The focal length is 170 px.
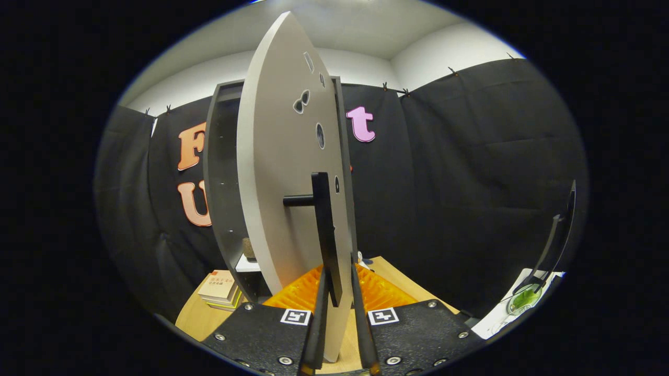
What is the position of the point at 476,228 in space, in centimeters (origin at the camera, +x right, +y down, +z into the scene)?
(75.5, 21.5, 69.7)

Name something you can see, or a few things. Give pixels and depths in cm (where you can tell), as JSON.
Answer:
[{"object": "black bar handle", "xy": [324, 230], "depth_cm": 11.9}, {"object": "shoe cabinet", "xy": [221, 172], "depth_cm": 40.3}, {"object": "black booth wall", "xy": [470, 183], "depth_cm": 72.4}, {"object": "wooden table", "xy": [193, 316]}, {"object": "white shelf", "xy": [248, 265], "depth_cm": 38.2}]

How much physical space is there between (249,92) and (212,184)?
1.149 feet

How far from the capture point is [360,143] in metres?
0.953

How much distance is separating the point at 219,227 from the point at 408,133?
3.867ft

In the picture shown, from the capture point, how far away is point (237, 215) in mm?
508

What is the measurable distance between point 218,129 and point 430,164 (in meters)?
1.083

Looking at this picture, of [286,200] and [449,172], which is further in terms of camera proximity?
[449,172]

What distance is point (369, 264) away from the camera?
0.836 meters

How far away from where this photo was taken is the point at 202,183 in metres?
0.700

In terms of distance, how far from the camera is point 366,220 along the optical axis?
3.293ft

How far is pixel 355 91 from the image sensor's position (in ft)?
3.007

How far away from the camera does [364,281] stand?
4.30 inches

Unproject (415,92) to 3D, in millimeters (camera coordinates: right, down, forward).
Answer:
(526, -806, 888)

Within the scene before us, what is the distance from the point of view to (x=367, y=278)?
0.372 ft

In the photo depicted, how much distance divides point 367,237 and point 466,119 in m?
0.997

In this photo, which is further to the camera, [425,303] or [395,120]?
[395,120]

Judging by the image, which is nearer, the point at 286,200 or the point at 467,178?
the point at 286,200
